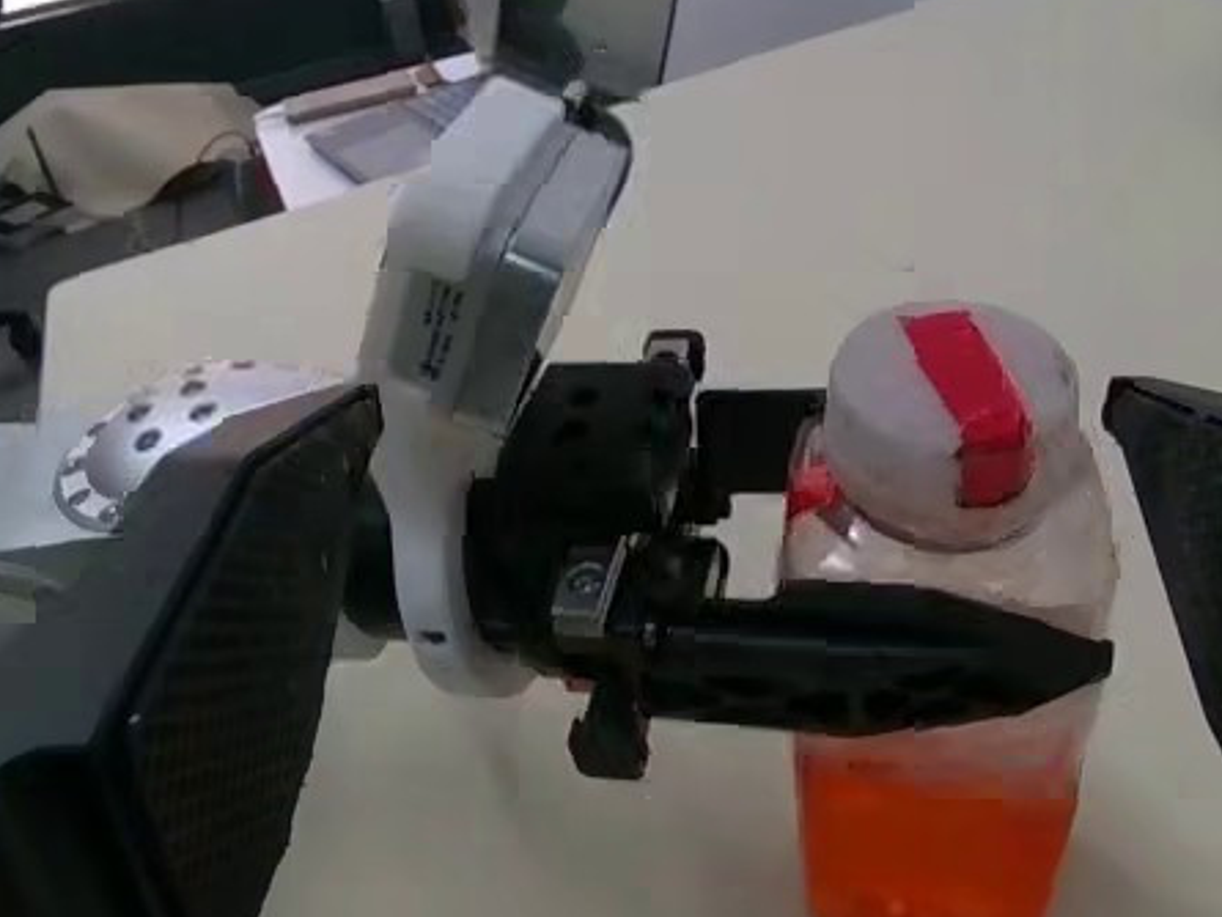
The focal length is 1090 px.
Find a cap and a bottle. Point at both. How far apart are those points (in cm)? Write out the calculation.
Cap: at (954, 396), depth ≈ 15.8 cm
Bottle: at (946, 468), depth ≈ 15.3 cm
Gap in the image plane ≈ 1.0 cm
Depth gap = 15.8 - 15.3 = 0.5 cm
Distance = sqrt(gap in the image plane^2 + depth gap^2) = sqrt(1.0^2 + 0.5^2) = 1.1 cm
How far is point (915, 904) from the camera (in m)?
0.217
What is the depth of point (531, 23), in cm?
116.7
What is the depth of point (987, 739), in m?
0.171
